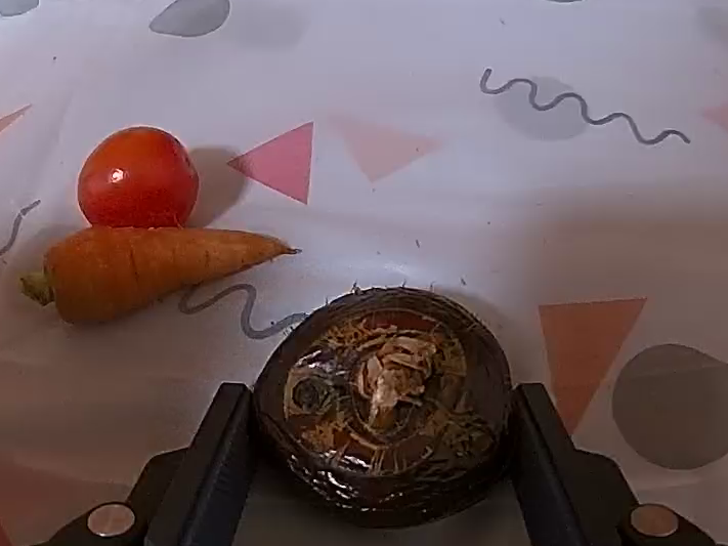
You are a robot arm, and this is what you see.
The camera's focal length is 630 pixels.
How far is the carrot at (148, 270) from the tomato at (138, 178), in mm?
Roughly 23 mm.
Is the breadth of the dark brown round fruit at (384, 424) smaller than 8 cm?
Yes.
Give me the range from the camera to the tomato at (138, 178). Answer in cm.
Somewhere near 14.0 cm.
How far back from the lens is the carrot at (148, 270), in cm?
Roughly 13.2 cm from the viewpoint.
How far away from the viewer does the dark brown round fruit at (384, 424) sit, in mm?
Looks like 98 mm.
